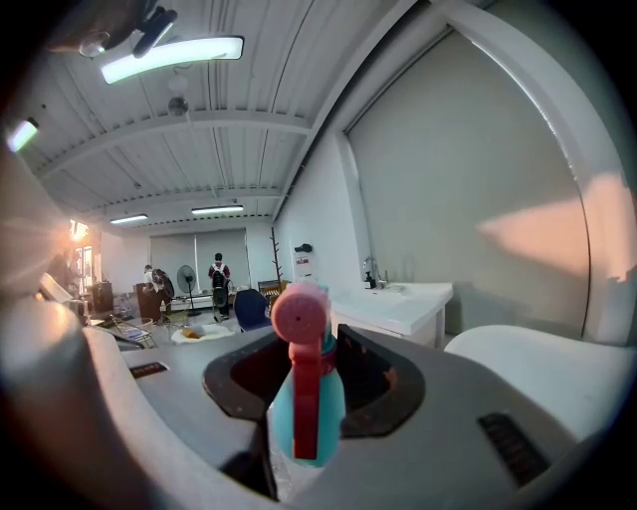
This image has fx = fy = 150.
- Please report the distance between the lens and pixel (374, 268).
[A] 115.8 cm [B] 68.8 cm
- A
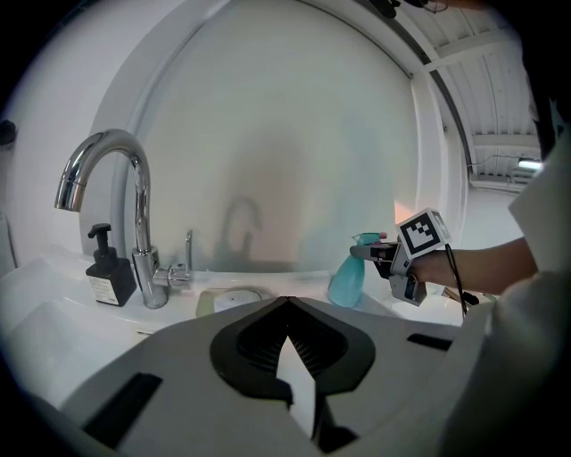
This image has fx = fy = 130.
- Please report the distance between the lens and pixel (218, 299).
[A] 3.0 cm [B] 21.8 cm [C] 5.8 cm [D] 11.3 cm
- B
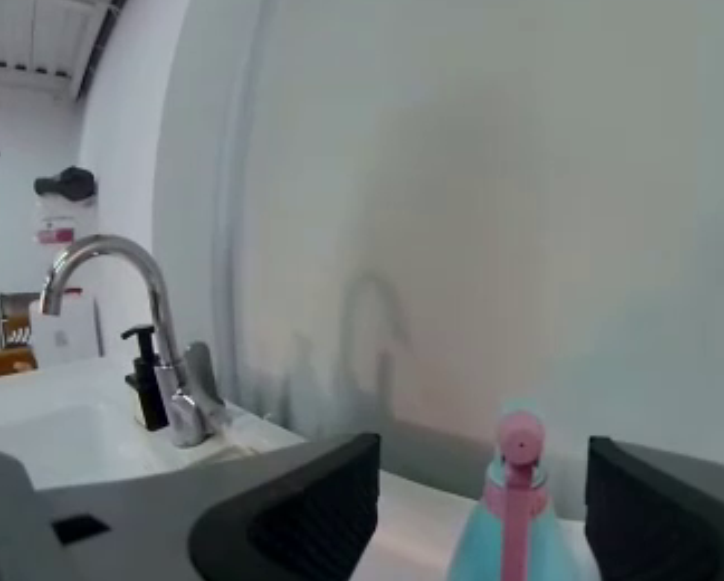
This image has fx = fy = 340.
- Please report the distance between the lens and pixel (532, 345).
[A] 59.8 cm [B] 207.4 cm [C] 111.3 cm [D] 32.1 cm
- D
